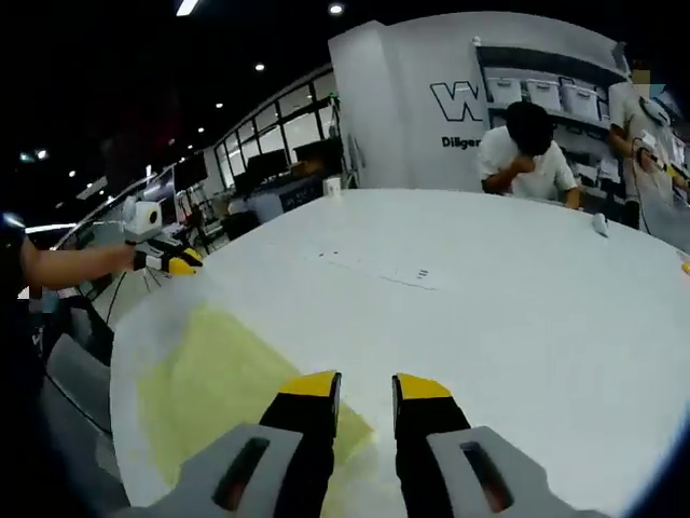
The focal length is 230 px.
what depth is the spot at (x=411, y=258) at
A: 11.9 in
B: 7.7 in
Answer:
A
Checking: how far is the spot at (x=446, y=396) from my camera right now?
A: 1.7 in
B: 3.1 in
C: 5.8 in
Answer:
B
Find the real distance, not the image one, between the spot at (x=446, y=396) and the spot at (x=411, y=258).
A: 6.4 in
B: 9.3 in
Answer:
B
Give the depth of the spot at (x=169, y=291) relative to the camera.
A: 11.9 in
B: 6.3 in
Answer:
A
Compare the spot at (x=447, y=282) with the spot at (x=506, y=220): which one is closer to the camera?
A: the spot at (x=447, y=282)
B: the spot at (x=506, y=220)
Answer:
A
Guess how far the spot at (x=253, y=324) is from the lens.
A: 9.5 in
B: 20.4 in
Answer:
A
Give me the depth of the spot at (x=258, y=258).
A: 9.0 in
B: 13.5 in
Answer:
B
